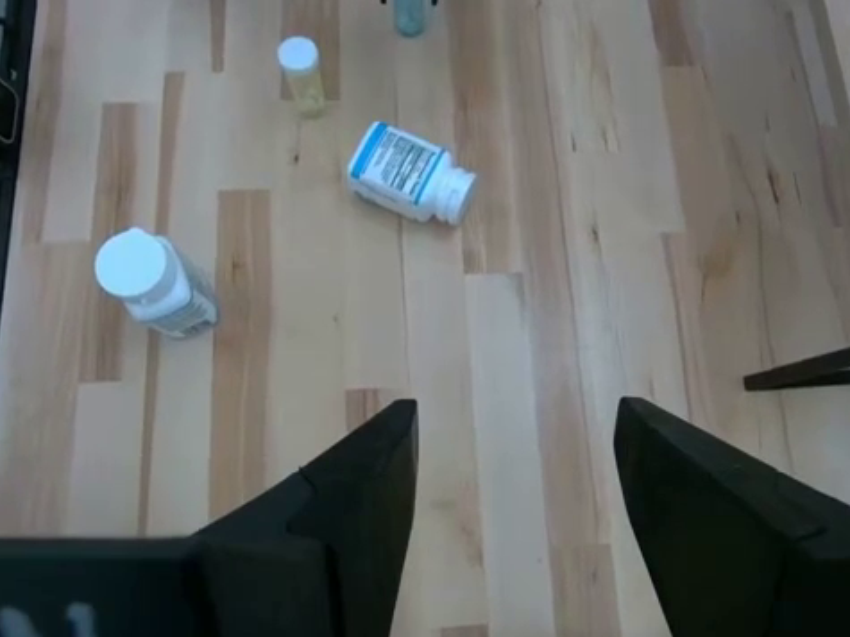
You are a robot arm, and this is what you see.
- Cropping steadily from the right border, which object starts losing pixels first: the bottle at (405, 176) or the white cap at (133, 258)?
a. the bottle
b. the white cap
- a
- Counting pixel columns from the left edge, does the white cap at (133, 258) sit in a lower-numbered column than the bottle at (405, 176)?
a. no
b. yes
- b
